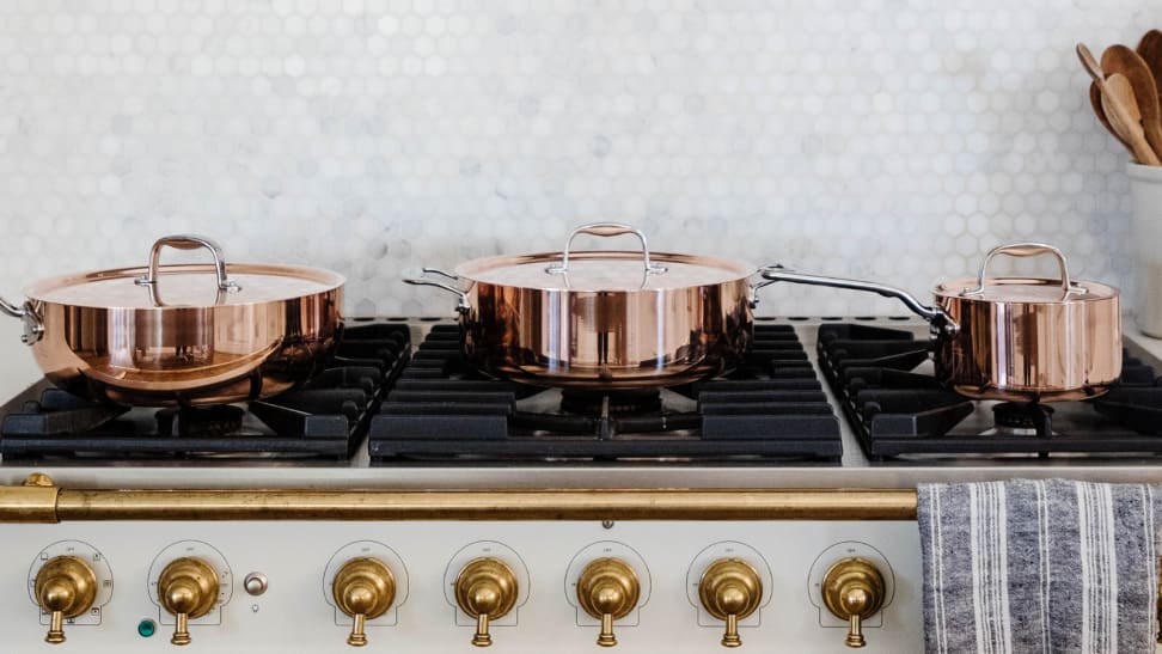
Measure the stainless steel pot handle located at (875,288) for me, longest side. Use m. about 0.17 meters
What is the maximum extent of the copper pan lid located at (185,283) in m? about 0.28 meters
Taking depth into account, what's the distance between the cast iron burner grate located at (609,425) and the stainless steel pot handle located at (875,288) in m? about 0.27 meters
